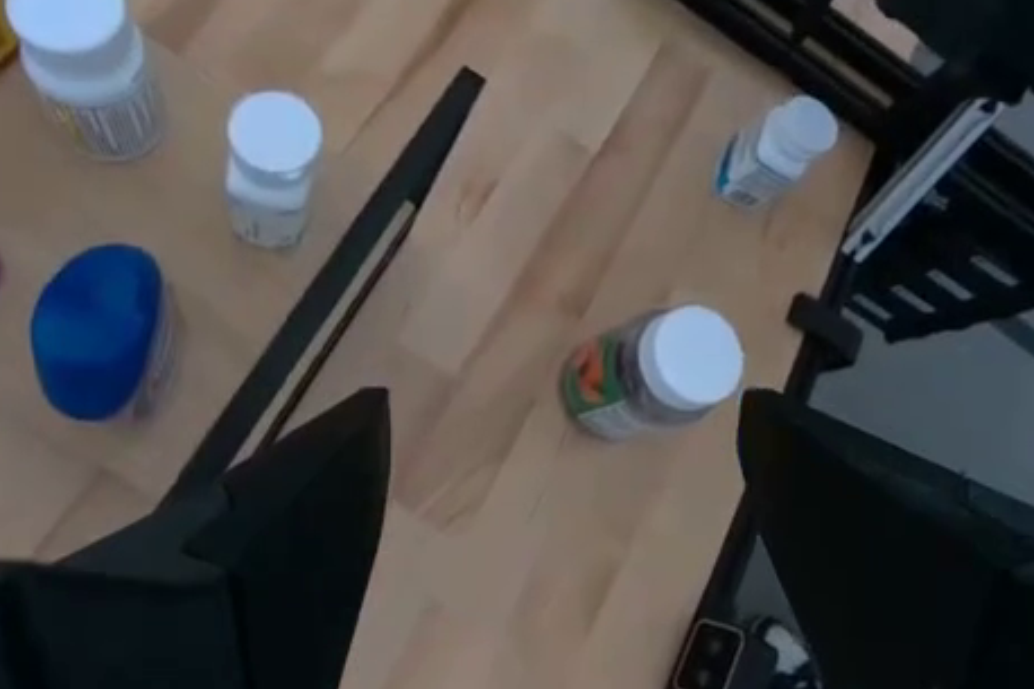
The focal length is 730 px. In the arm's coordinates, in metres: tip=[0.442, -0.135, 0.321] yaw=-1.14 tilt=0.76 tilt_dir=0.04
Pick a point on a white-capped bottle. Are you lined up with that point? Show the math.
White-capped bottle: pixel (84, 46)
Going straight down, the gripper lands at: (332, 523)
Gap right in the picture ≈ -0.127 m
Gap up in the picture ≈ 0.174 m
Picture right, in the arm's axes = (cos(yaw), sin(yaw)) = (cos(-1.14), sin(-1.14)) = (0.418, -0.909)
Picture up, in the arm's axes = (-sin(yaw), cos(yaw)) = (0.909, 0.418)
Move = gap right * picture right + gap up * picture up = -0.127 * (0.418, -0.909) + 0.174 * (0.909, 0.418) = (0.105, 0.188) m
New position = tip + move = (0.442, -0.135) + (0.105, 0.188) = (0.547, 0.053) m
Length of the move = sqrt(0.105^2 + 0.188^2) = 0.215 m
Lined up (within 0.02 m)? 0.215 >= 0.02, so no
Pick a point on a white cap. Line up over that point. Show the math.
White cap: pixel (691, 355)
Going straight down, the gripper lands at: (332, 523)
Gap right in the picture ≈ 0.155 m
Gap up in the picture ≈ 0.075 m
Picture right, in the arm's axes = (cos(yaw), sin(yaw)) = (cos(-1.14), sin(-1.14)) = (0.418, -0.909)
Picture up, in the arm's axes = (-sin(yaw), cos(yaw)) = (0.909, 0.418)
Move = gap right * picture right + gap up * picture up = 0.155 * (0.418, -0.909) + 0.075 * (0.909, 0.418) = (0.133, -0.110) m
New position = tip + move = (0.442, -0.135) + (0.133, -0.110) = (0.575, -0.245) m
Length of the move = sqrt(0.133^2 + (-0.110)^2) = 0.173 m
Already lined up (within 0.02 m)? 0.173 >= 0.02, so no
